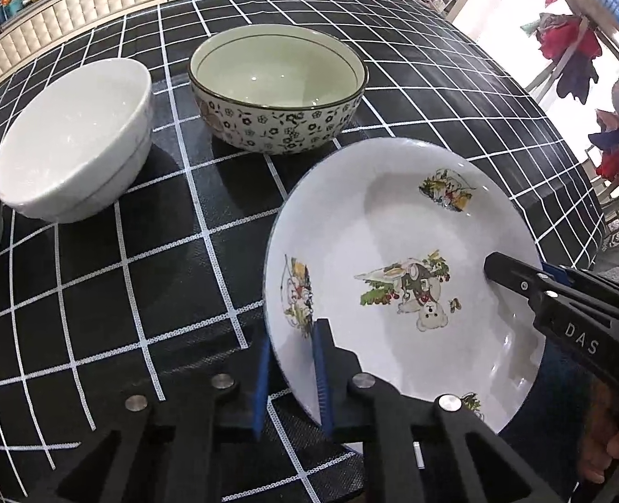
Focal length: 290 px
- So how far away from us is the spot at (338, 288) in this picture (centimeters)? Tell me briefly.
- Estimated at 13 cm.
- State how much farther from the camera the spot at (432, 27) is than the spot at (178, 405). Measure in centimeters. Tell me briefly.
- Roughly 26 cm farther from the camera.
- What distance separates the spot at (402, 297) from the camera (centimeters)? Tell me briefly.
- Approximately 14 cm.
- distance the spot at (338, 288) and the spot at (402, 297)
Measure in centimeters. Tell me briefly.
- Approximately 4 cm.
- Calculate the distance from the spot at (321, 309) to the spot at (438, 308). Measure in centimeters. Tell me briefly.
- ~7 cm
